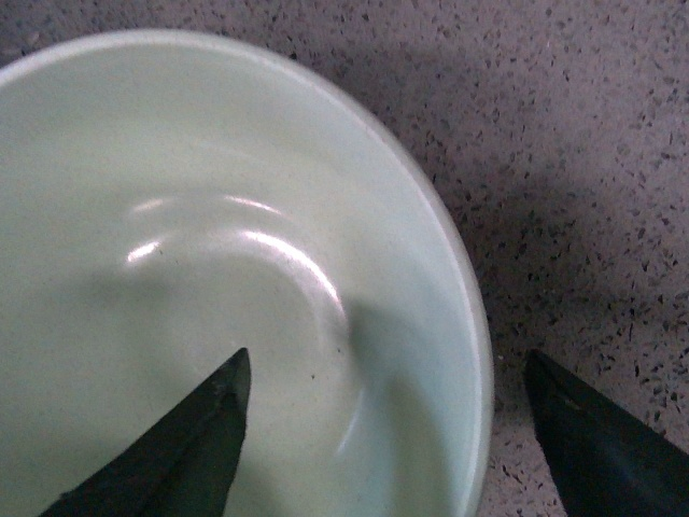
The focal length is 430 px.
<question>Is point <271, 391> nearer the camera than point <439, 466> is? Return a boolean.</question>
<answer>False</answer>
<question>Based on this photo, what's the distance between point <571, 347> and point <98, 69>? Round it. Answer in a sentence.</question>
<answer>The actual distance between point <571, 347> and point <98, 69> is close to 0.14 meters.</answer>
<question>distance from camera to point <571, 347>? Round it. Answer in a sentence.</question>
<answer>The distance between the lens and point <571, 347> is 0.12 meters.</answer>
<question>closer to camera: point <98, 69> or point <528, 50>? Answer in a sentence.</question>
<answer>Comparing point <98, 69> with point <528, 50>, the nearer to the camera is point <98, 69>.</answer>
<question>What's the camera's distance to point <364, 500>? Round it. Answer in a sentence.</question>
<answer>From the viewpoint of this photo, point <364, 500> is 0.12 meters away.</answer>
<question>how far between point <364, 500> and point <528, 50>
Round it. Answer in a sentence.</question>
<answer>From point <364, 500> to point <528, 50> it is 0.14 meters.</answer>
